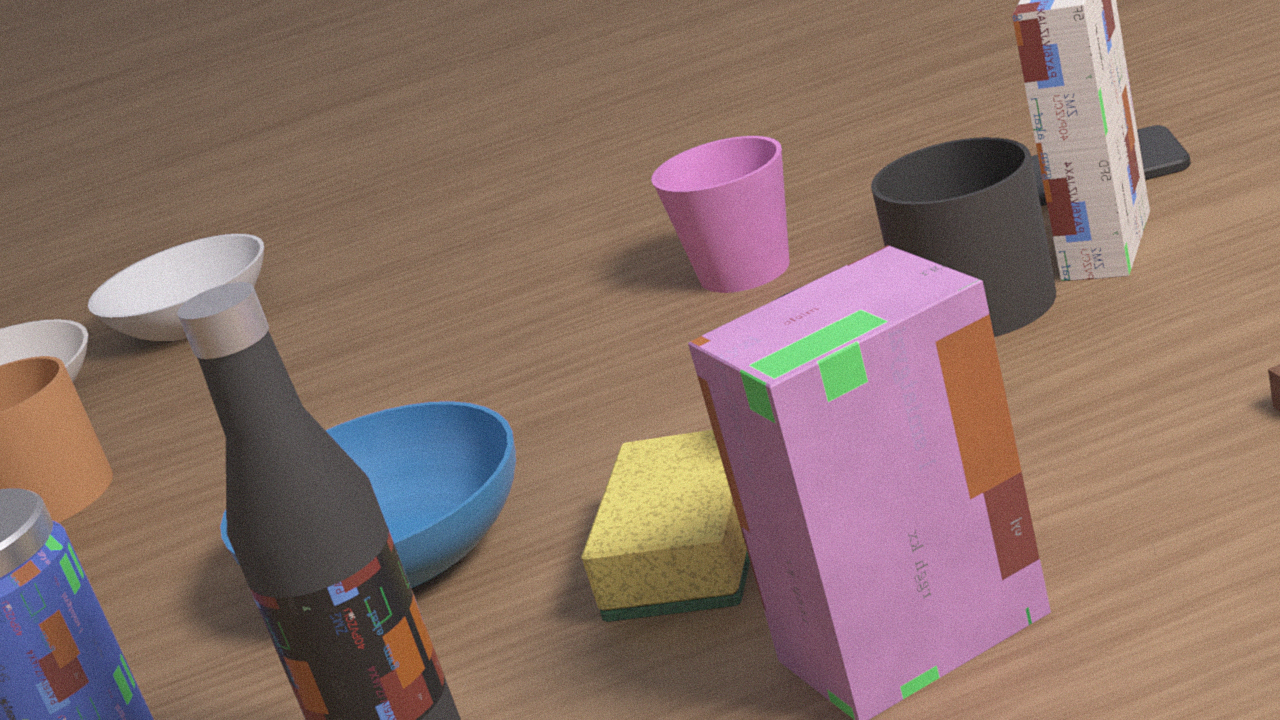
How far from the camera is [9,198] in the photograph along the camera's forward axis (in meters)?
1.84

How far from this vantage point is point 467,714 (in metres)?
0.82

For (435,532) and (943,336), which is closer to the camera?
(943,336)

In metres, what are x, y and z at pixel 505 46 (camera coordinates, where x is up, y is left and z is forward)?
(0.314, 0.135, 1.849)

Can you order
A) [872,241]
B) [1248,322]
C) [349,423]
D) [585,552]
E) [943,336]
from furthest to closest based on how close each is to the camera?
[872,241]
[349,423]
[1248,322]
[585,552]
[943,336]

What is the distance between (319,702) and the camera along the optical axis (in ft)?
2.44

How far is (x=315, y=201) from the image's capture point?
1.56 meters

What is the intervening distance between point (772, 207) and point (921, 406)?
1.446 feet

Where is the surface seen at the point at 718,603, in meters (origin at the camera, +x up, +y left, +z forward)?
(-0.111, -0.036, 0.842)

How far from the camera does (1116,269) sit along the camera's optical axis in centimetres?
103.1

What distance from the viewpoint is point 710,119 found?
147.2 cm

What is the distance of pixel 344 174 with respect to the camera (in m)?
1.60

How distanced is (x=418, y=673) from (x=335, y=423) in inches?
16.14

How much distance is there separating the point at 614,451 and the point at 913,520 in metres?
0.31

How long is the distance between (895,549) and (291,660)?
24.5cm

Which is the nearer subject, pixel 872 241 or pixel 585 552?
pixel 585 552

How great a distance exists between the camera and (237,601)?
97.2 centimetres
